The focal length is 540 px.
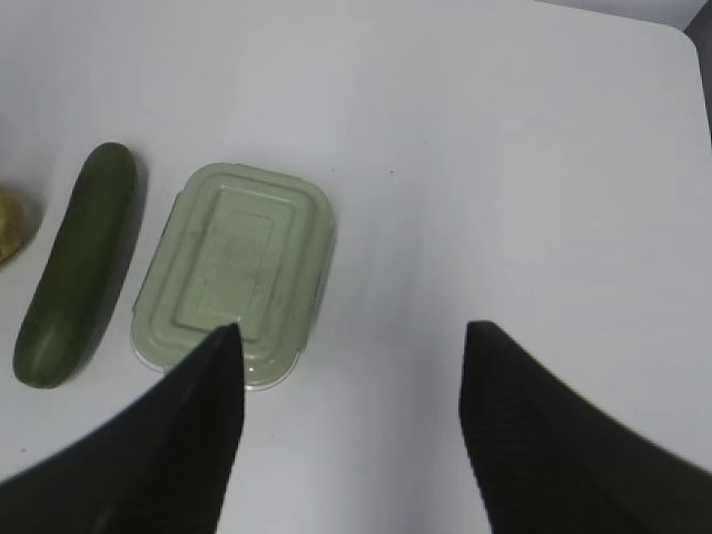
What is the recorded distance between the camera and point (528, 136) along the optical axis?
0.485 metres

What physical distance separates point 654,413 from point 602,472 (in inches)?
15.58

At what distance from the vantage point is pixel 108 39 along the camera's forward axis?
0.471m

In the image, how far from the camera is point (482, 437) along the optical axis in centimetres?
10.7

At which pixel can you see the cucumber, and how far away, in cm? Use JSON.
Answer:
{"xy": [77, 263], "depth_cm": 35.3}

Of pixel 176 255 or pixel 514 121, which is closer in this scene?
pixel 176 255

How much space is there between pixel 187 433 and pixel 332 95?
1.397 ft

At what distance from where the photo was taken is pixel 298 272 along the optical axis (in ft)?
1.141

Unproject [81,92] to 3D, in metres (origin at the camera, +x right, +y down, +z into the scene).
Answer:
(-0.225, -0.125, 0.448)

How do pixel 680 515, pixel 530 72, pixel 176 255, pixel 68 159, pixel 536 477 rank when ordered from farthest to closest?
pixel 530 72
pixel 68 159
pixel 176 255
pixel 536 477
pixel 680 515

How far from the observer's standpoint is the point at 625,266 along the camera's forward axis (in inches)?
17.59

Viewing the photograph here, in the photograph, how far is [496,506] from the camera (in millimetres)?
100

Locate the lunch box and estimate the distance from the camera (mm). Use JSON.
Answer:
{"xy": [234, 273], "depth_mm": 343}

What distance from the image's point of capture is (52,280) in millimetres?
349

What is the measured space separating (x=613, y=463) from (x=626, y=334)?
0.398 m

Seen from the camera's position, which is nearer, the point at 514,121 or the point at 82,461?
the point at 82,461

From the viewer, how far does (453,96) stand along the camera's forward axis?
492mm

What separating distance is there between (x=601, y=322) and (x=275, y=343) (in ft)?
0.843

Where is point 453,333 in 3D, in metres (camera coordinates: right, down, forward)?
(0.071, 0.065, 0.408)
